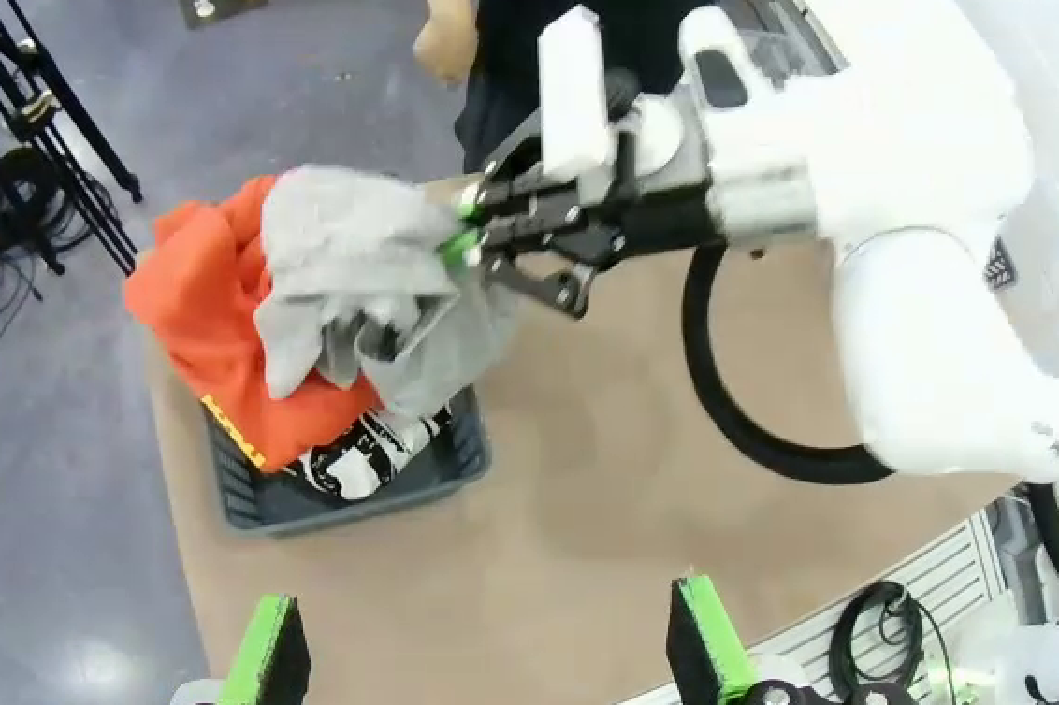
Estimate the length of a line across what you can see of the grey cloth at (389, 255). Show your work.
Actual size: about 12.5 cm
Opposite edges: (372, 382), (400, 182)
Size in pixels = sqrt((400 - 372)^2 + (382 - 182)^2) = 202 px
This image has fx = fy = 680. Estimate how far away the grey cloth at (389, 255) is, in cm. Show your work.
Distance from the camera = focal length * actual size / size in pixels = 680 * 12.5 / 202 = 42.1 cm
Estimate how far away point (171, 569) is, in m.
1.40
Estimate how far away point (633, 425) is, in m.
0.70
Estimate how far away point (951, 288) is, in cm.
27.3
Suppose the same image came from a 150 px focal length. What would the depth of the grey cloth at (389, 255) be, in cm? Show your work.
Distance from the camera = focal length * actual size / size in pixels = 150 * 12.5 / 202 = 9.3 cm
